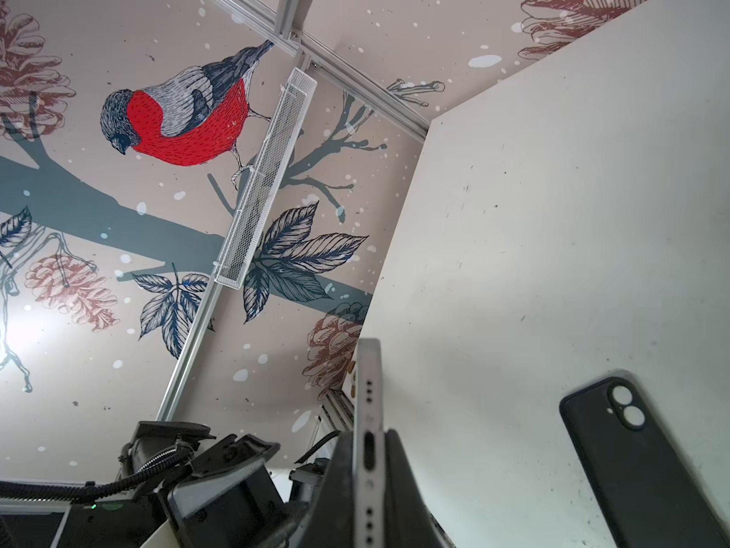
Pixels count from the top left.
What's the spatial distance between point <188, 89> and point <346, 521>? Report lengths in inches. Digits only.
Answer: 32.2
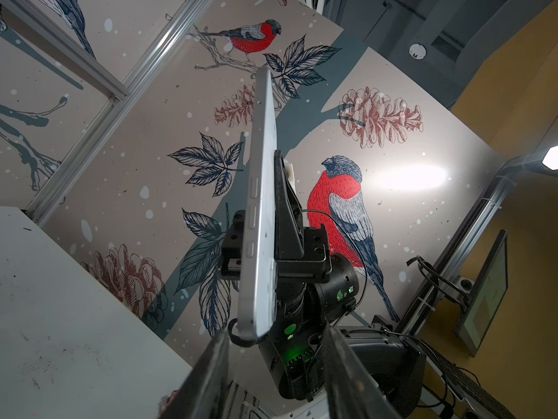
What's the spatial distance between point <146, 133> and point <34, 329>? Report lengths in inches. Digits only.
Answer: 19.6
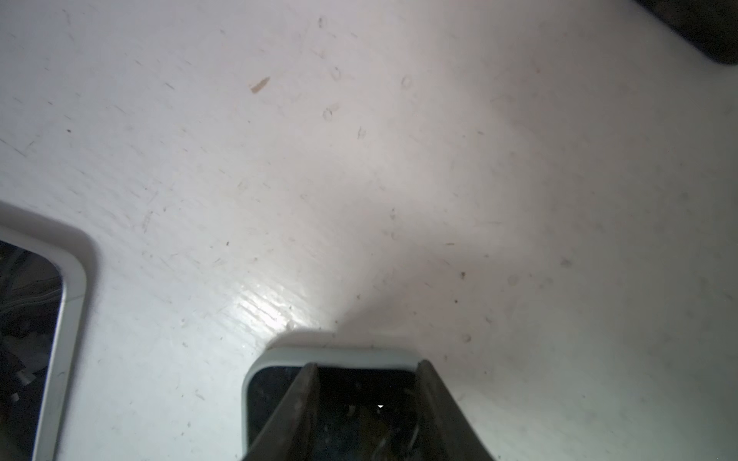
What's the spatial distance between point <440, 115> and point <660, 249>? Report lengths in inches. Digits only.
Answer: 3.7
